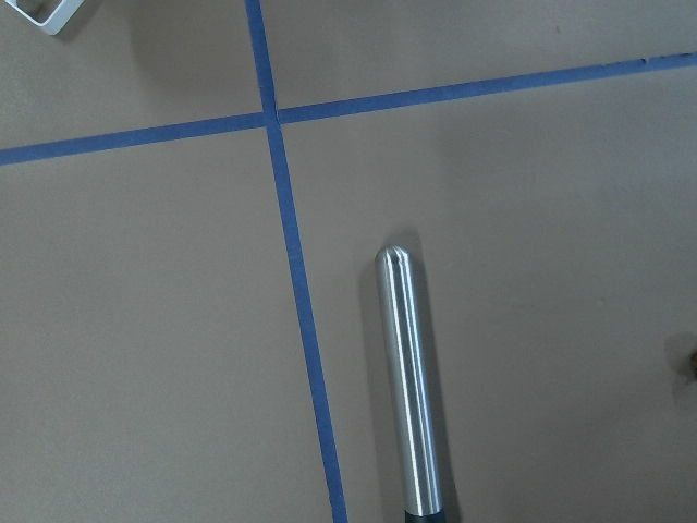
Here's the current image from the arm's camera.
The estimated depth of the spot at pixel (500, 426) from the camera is 352 mm.
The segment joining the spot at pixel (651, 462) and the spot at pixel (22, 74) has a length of 502 mm.
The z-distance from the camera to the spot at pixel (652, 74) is 357 mm.
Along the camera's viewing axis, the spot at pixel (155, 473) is 332 mm out.
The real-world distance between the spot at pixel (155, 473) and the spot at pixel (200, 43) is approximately 283 mm.
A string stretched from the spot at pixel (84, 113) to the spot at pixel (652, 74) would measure 388 mm.
